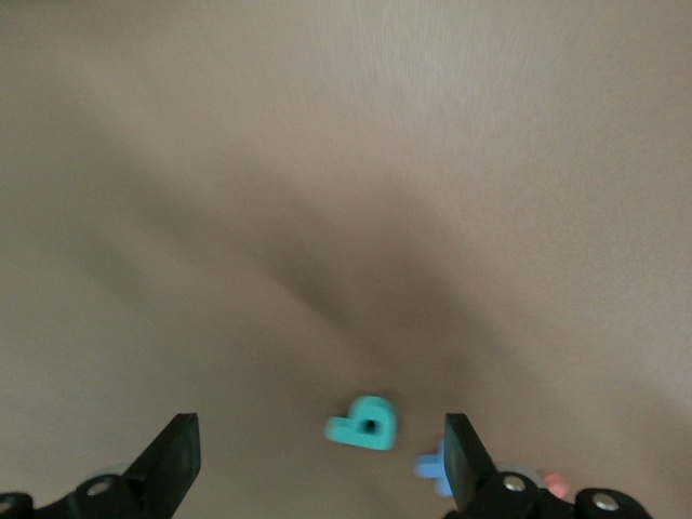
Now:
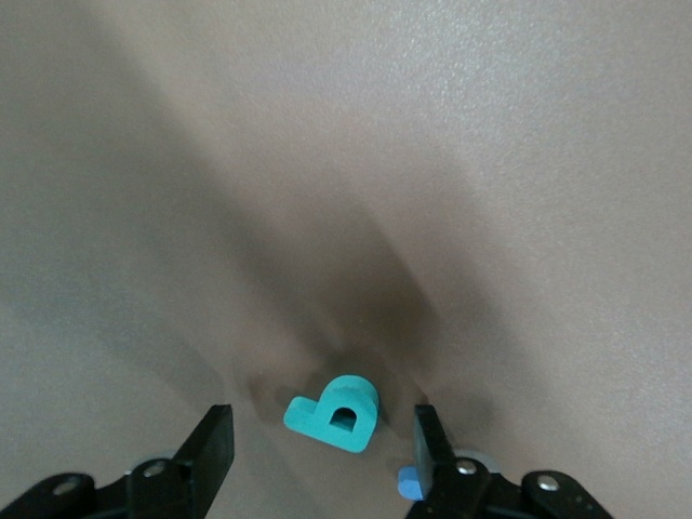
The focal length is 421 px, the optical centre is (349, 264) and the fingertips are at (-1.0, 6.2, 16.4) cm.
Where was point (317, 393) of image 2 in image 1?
[346, 412]
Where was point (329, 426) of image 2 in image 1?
[358, 433]
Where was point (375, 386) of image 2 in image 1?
[392, 401]
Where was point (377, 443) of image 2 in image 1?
[399, 441]
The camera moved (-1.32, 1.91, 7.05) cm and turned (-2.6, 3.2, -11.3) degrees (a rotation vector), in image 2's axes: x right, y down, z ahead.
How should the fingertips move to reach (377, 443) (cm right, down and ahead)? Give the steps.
Match in image 1: (399, 441)
Lens distortion: small
Corrected for the turn = (399, 441) rotated by (2.6, -3.2, 11.3) degrees = (342, 422)
Disparity in x = 342 − 377 = -35 px
Pixels from centre = 342 − 349 = -7 px
Depth = (focal length × move right − pixels from centre × move ahead) ÷ disparity = (421 × (-1.32) − (-7) × 7.05) ÷ (-35) = (-555.72 − (-49.35)) ÷ (-35) = -506.37 ÷ (-35) = 14.5 cm
Right of the camera = (x − centre x) × depth ÷ focal length = (377 − 349) × 14.5 ÷ 421 = 1.0 cm
Down from the camera = (y − centre y) × depth ÷ focal length = (443 − 264) × 14.5 ÷ 421 = 6.2 cm
From the fingertips = (right, down, depth) − fingertips = (1.0, 6.2, 14.5) − (-1.0, 6.2, 16.4) = (2.0, 0.0, -1.9) cm
Between the fingers? maybe
